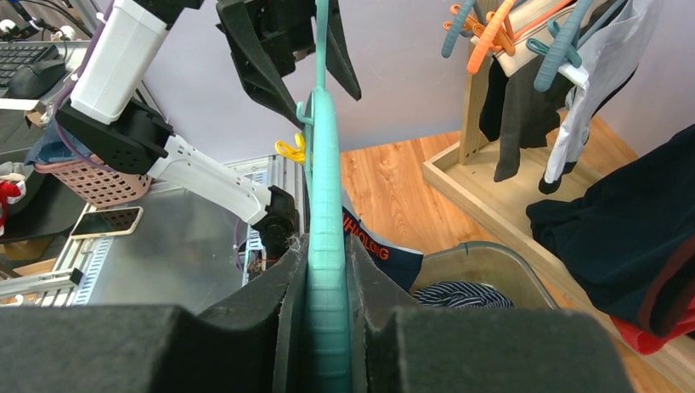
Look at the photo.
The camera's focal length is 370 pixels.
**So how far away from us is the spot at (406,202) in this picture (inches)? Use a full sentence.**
The spot at (406,202) has a depth from the camera of 31.7 inches.

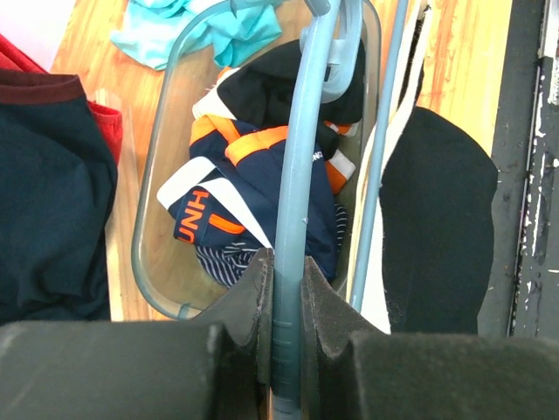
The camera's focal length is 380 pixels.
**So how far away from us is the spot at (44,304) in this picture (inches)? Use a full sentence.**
The spot at (44,304) has a depth from the camera of 17.9 inches.

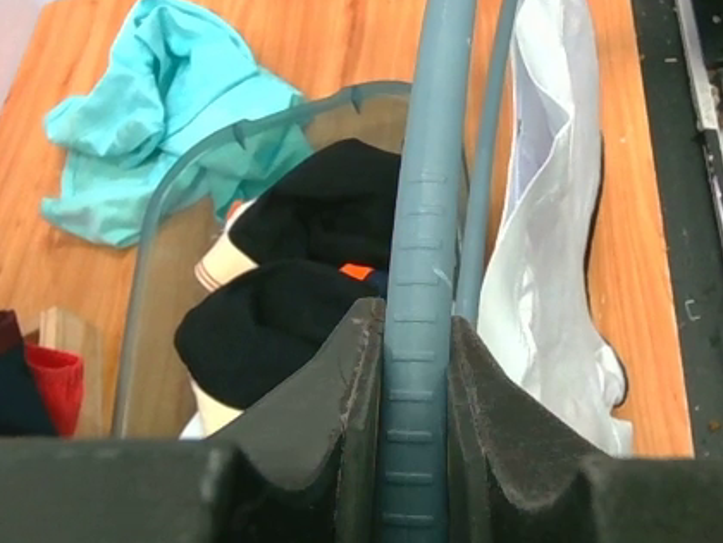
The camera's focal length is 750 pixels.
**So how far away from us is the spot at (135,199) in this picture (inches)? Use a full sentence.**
The spot at (135,199) has a depth from the camera of 25.8 inches.

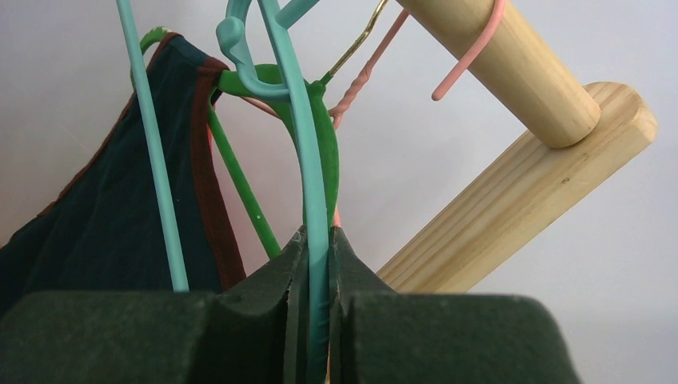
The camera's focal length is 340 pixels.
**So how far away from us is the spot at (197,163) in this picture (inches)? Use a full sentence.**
The spot at (197,163) has a depth from the camera of 8.7 inches.

